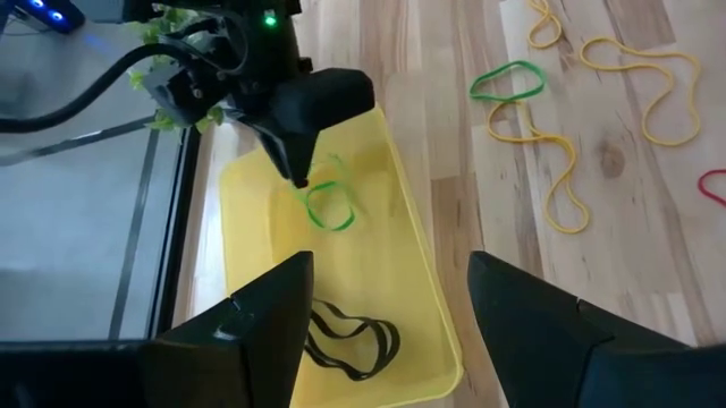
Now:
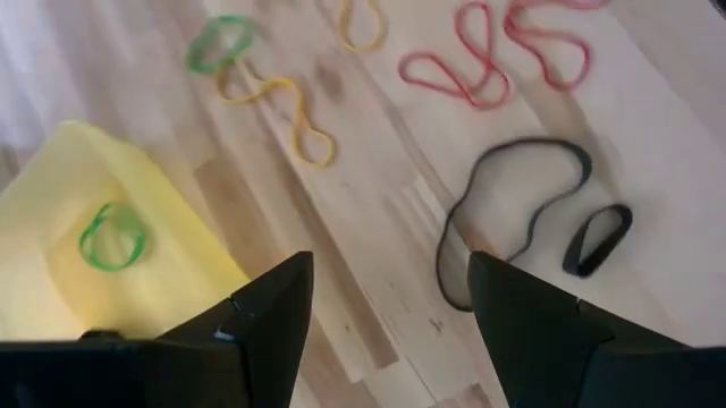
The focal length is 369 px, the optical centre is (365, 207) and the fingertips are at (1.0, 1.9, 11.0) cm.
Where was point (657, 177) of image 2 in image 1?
out of view
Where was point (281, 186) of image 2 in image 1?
[514, 231]
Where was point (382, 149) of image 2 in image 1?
[644, 246]
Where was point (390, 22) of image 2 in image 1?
[706, 131]
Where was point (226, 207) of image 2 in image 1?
[449, 226]
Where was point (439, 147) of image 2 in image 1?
[718, 275]
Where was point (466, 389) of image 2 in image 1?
out of view
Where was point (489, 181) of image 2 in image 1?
out of view
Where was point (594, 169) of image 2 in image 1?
out of view
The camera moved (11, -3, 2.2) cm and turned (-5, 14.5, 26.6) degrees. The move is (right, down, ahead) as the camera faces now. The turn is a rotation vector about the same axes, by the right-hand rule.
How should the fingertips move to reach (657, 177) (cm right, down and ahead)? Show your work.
Same point in image 1: out of view, so can't triangulate
Depth by eye: about 25.0 cm
Right of the camera: about 20.1 cm
Down from the camera: about -2.1 cm
From the fingertips = (right, down, depth) - fingertips = (20.1, -2.1, 25.0) - (1.0, 1.9, 11.0) = (19.1, -4.0, 14.0) cm
Is that point where the fingertips would close? no
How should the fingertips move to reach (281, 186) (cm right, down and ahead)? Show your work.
Same point in image 1: (514, 231)
Lens distortion: small
Corrected for the turn = (514, 231) rotated by (5, -14.5, -26.6) degrees = (405, 155)
Shift in x = 405 - 281 = 124 px
Pixels from centre = 405 - 365 = 40 px
Depth = (focal length * move right - pixels from centre * move ahead) / shift = (369 * 11 - 40 * 2.2) / 124 = (4059 - 88) / 124 = 3971 / 124 = 32.0 cm
Right of the camera = (x - centre x) * depth / focal length = (281 - 365) * 32.0 / 369 = -7.3 cm
Down from the camera = (y - centre y) * depth / focal length = (186 - 207) * 32.0 / 369 = -1.8 cm
From the fingertips = (right, down, depth) - fingertips = (-7.3, -1.8, 32.0) - (1.0, 1.9, 11.0) = (-8.3, -3.7, 21.0) cm
Is that point where the fingertips would close? no
